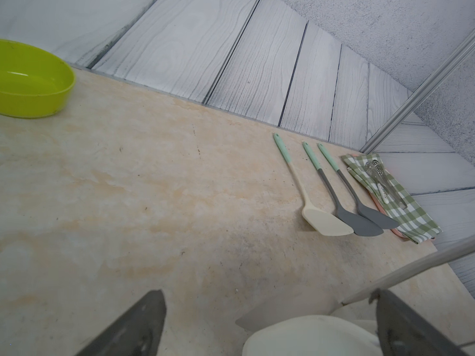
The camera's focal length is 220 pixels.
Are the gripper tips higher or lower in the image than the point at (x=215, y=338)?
Higher

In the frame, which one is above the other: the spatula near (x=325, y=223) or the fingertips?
The spatula near (x=325, y=223)

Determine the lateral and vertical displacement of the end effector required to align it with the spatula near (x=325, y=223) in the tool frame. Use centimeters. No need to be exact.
12 cm to the right, 18 cm down

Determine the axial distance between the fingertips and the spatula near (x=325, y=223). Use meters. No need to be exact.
Roughly 0.27 m

